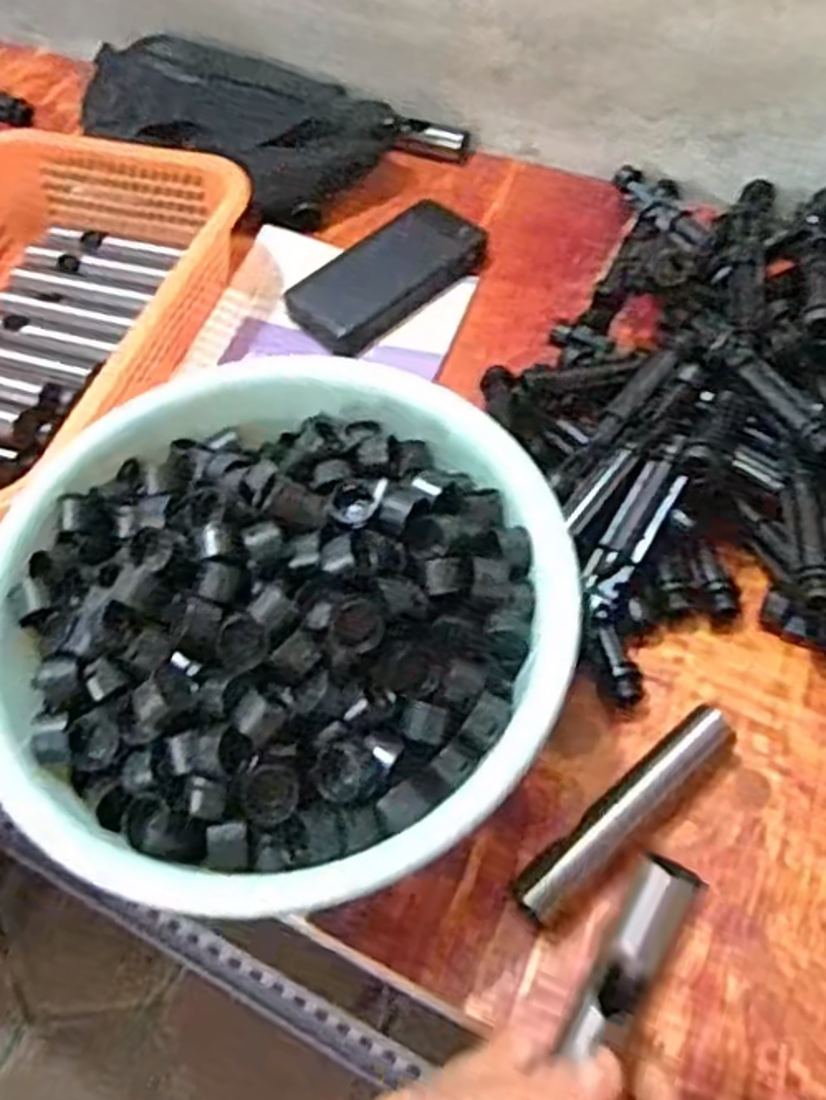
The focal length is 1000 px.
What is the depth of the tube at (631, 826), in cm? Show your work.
Edge pixels: (521, 913), (726, 719)
True size: about 14.2 cm
Size in the image = sqrt((726 - 521)^2 + (913 - 719)^2) = 282 px
Depth = focal length * true size / size in the image = 1000 * 14.2 / 282 = 50.4 cm
